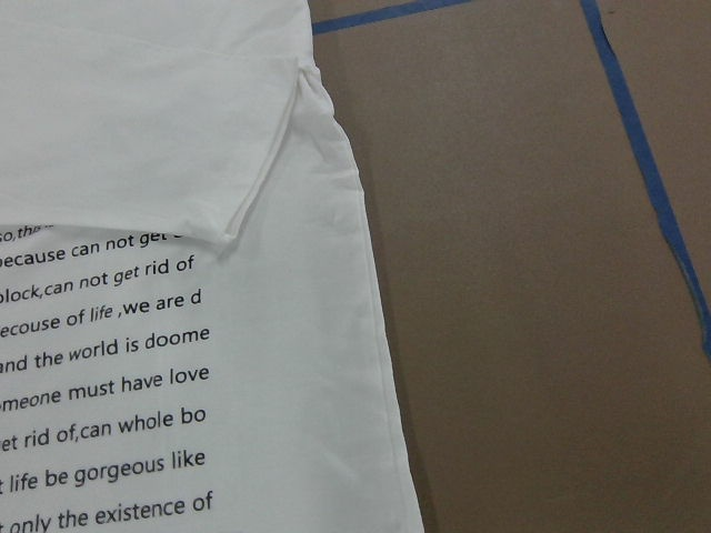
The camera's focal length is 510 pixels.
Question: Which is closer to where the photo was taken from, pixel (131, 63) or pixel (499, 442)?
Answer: Should be pixel (499, 442).

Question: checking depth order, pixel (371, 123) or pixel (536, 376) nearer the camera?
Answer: Pixel (536, 376).

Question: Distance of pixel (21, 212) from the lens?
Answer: Around 0.339 m.

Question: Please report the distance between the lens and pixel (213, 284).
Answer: It's 0.301 m away.

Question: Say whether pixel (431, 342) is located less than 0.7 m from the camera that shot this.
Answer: yes

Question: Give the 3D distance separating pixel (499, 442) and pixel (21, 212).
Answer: About 0.329 m, straight-line.

